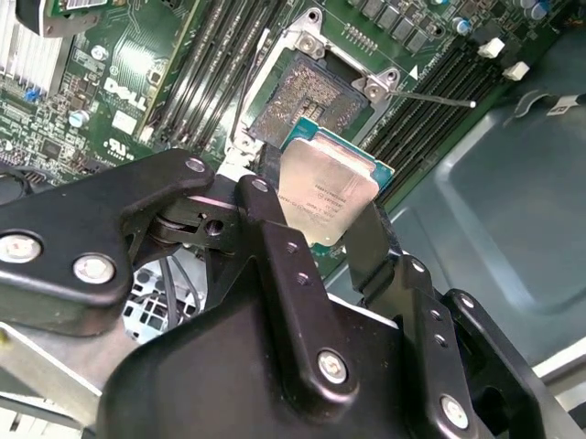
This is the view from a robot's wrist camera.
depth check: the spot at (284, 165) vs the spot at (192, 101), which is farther The spot at (192, 101).
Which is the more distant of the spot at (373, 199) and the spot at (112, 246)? The spot at (373, 199).
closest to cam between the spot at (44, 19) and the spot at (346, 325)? The spot at (346, 325).
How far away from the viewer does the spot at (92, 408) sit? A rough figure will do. 6cm.
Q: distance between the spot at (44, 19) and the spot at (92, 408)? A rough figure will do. 15cm.
